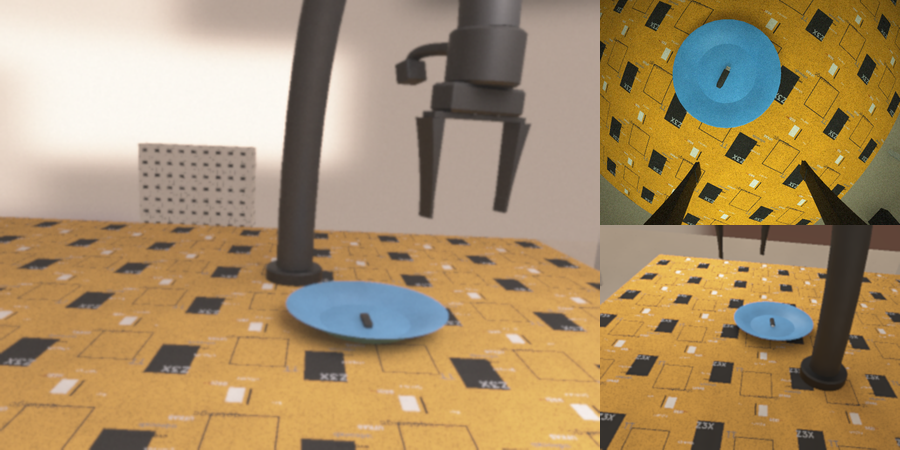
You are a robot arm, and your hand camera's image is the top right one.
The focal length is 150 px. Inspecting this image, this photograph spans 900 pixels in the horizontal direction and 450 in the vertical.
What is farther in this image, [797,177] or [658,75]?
[797,177]

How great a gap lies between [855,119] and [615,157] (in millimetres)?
654

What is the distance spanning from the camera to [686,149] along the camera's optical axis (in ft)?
1.014

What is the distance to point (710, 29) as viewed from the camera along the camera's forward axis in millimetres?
240

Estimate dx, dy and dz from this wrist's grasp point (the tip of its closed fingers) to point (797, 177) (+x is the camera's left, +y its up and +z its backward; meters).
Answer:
(-0.112, -0.095, -0.178)

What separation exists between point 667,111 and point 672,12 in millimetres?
210

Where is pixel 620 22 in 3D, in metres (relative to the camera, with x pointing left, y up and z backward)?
(0.320, 0.222, -0.237)

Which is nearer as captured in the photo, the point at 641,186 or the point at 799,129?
the point at 799,129

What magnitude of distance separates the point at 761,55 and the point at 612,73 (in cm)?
36.3

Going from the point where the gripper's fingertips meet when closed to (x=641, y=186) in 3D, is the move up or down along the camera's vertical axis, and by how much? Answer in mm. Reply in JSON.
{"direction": "down", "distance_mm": 160}

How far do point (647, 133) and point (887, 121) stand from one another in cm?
62.0

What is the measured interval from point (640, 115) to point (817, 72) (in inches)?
15.48

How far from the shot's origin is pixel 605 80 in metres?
0.268

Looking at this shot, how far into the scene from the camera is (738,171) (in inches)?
12.72

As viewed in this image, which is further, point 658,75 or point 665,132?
point 665,132

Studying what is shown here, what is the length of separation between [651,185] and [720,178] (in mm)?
212

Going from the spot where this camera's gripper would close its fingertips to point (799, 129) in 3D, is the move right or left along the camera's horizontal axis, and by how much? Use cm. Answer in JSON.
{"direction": "right", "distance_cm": 10.0}

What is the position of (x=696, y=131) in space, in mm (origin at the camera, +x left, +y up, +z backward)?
(108, -39, -300)

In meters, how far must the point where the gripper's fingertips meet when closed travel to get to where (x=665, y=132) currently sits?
0.238

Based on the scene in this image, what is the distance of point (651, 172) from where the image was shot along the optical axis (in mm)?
325

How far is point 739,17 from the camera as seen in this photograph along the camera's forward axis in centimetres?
25.2

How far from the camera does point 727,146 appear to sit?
1.012 feet

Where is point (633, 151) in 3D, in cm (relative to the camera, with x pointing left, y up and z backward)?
(30.4, -10.1, -31.1)

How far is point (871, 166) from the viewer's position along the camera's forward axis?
4.216 ft

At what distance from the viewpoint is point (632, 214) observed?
1.435m
